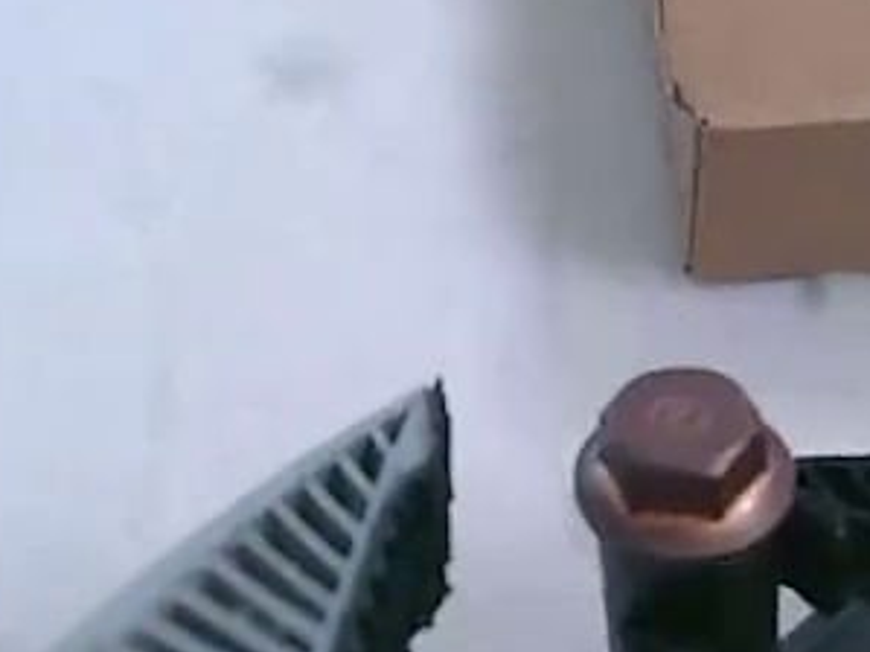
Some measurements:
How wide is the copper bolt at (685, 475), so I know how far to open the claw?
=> 20 mm
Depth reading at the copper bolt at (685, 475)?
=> 115 mm
